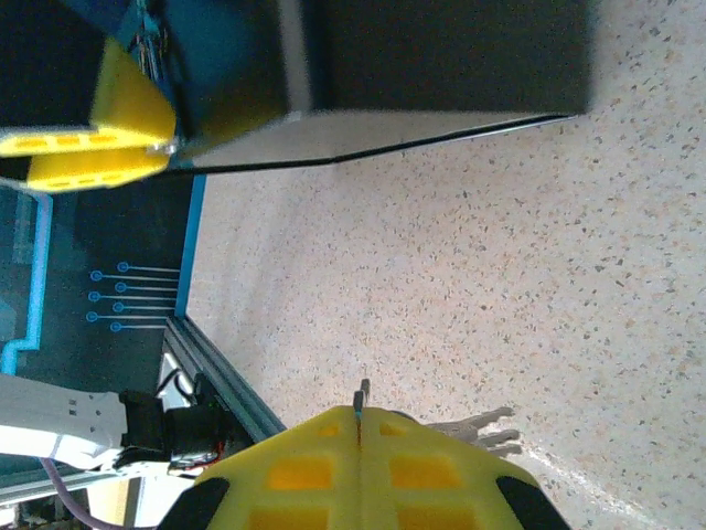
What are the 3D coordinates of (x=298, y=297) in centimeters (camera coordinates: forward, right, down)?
(44.1, -5.7, 2.9)

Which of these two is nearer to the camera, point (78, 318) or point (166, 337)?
point (78, 318)

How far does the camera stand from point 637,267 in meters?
0.201

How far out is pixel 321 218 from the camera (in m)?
0.418

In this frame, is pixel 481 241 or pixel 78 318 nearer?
pixel 481 241

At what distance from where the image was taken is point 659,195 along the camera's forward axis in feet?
0.642

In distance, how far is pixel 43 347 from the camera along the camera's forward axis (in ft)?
2.315

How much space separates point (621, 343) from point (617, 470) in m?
0.059

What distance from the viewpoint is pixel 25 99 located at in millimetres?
139

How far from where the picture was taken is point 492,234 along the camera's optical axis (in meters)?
0.265

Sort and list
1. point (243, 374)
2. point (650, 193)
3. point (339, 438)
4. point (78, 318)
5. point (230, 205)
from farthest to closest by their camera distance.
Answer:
point (78, 318)
point (230, 205)
point (243, 374)
point (650, 193)
point (339, 438)

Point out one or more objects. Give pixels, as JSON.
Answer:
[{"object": "key", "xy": [361, 391]}]

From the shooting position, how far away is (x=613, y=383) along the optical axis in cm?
20.5

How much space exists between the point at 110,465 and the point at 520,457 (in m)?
0.430

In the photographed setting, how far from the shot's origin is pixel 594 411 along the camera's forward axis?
21.1 cm

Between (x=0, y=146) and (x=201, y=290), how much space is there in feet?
1.825

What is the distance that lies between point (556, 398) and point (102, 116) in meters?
0.242

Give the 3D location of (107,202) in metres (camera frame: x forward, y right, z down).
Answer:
(0.712, -0.410, -0.111)
